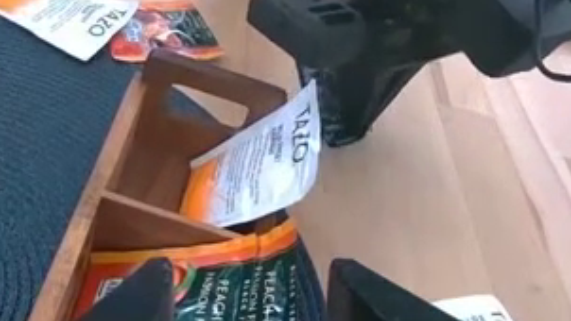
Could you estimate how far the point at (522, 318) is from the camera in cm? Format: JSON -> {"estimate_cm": 34}
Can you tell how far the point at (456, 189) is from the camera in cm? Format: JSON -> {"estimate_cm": 40}
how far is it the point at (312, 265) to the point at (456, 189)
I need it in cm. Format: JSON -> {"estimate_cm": 13}
